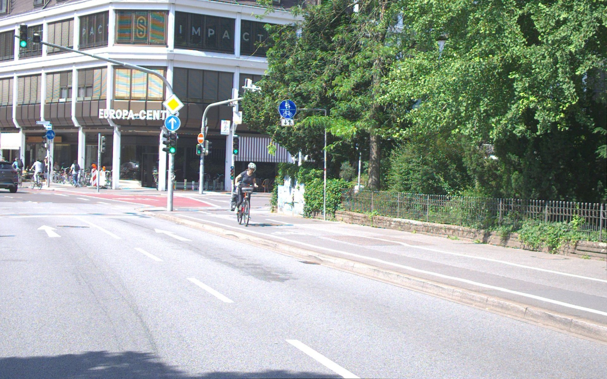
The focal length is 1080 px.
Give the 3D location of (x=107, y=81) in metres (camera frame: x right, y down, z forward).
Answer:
(-11.74, -6.28, 65.76)

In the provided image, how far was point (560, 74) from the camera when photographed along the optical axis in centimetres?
2014

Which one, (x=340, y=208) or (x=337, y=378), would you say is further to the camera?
(x=340, y=208)

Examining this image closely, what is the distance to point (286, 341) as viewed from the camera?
32.8 ft

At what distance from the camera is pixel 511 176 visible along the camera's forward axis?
23397 mm

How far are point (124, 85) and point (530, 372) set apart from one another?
56922 mm

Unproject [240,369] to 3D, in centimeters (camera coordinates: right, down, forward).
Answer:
(-48, 143, 850)

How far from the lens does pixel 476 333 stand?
1099 centimetres

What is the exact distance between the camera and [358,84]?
3084 cm

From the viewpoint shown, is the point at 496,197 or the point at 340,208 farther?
the point at 340,208

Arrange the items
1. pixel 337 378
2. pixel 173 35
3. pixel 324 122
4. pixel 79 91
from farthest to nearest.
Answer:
pixel 79 91
pixel 173 35
pixel 324 122
pixel 337 378

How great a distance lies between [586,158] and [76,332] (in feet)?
49.3

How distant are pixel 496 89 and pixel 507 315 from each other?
9.04 metres

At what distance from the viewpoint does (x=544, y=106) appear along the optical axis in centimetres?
2018

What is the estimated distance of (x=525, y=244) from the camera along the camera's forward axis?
2239cm

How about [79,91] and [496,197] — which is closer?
[496,197]

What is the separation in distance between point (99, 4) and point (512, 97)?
47.7 metres

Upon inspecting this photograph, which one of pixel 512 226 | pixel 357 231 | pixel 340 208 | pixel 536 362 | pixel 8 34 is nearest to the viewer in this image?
pixel 536 362

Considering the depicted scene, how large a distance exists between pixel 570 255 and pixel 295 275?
628 centimetres

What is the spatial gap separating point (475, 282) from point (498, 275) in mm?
1415

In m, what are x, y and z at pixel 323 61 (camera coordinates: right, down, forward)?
(0.72, -4.07, 35.65)

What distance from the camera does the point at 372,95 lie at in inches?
1308

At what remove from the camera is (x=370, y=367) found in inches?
347
